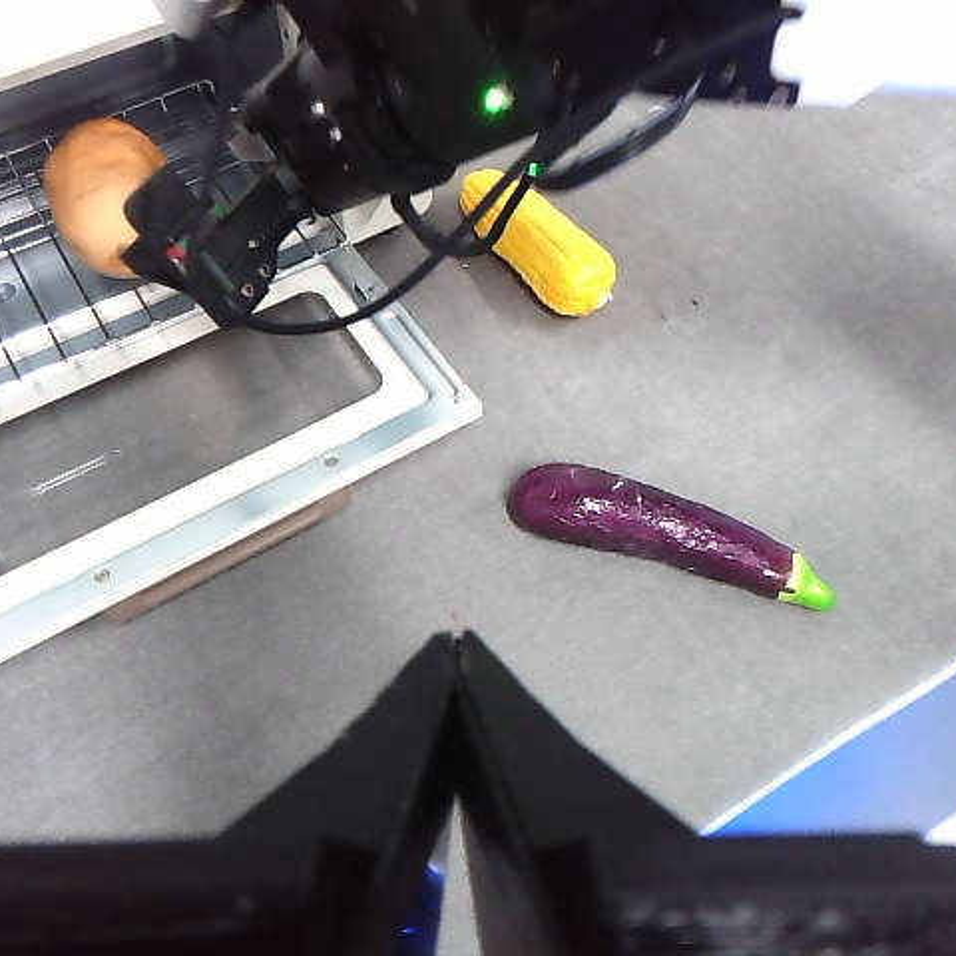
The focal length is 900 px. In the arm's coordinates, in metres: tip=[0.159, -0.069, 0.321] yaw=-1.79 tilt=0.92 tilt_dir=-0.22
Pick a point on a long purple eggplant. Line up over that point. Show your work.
Long purple eggplant: at (586, 506)
Spot straight below the gripper: (456, 942)
Error right in the picture ≈ 0.068 m
Error up in the picture ≈ 0.195 m
Picture right, in the arm's axes = (cos(yaw), sin(yaw)) = (cos(-1.79), sin(-1.79)) = (-0.217, -0.976)
Picture up, in the arm's axes = (-sin(yaw), cos(yaw)) = (0.976, -0.217)
Move = error right × picture right + error up × picture up = 0.068 × (-0.217, -0.976) + 0.195 × (0.976, -0.217) = (0.176, -0.109) m
New position = tip + move = (0.159, -0.069) + (0.176, -0.109) = (0.335, -0.178) m
Distance to move = √(0.176² + (-0.109)²) = 0.207 m
Already lined up (within 0.02 m)? 0.207 ≥ 0.02, so no
